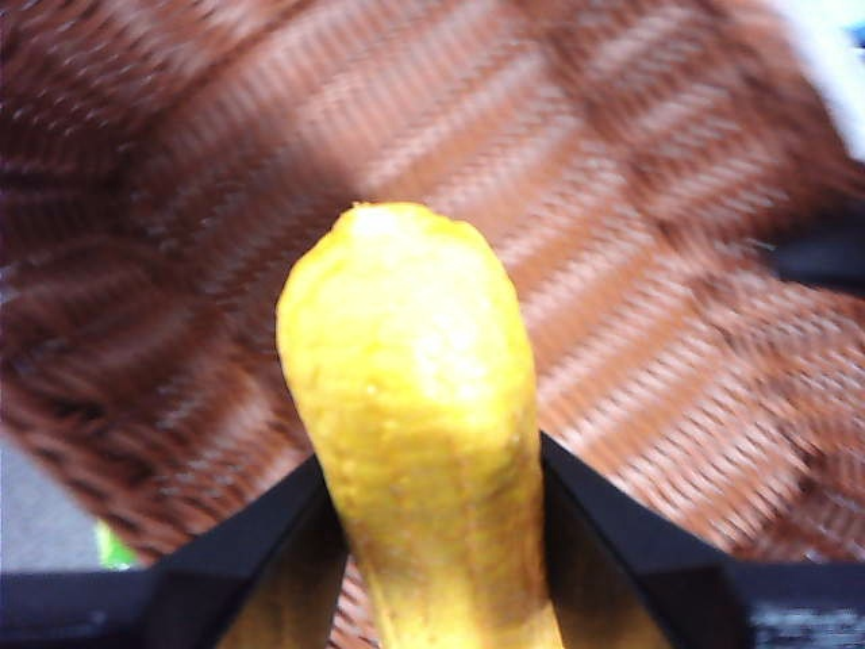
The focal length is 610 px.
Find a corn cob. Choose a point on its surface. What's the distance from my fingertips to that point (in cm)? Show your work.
Where the fingertips would meet: at (442, 449), depth ≈ 13.3 cm
Corn cob: at (407, 407), depth ≈ 9.6 cm
Ahead = object depth - fingertip depth = 9.6 - 13.3 = -3.7 cm
Right of the fingertips ≈ -0.5 cm
Down from the fingertips ≈ -1.4 cm
Distance = sqrt(ahead^2 + right^2 + down^2) = sqrt((-3.7)^2 + (-0.5)^2 + (-1.4)^2) = 4.0 cm
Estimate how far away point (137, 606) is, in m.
0.081
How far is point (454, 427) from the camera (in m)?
0.098
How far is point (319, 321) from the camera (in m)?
0.096
